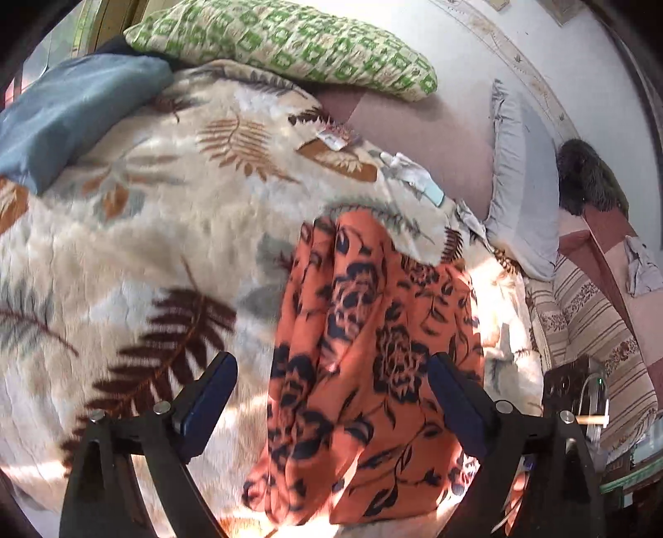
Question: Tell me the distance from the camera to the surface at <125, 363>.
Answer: 12.0 centimeters

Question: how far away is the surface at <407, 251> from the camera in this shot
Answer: 36.1 centimeters

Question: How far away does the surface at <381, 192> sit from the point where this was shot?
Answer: 40.7 centimeters

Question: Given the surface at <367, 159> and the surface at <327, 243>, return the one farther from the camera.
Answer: The surface at <367, 159>

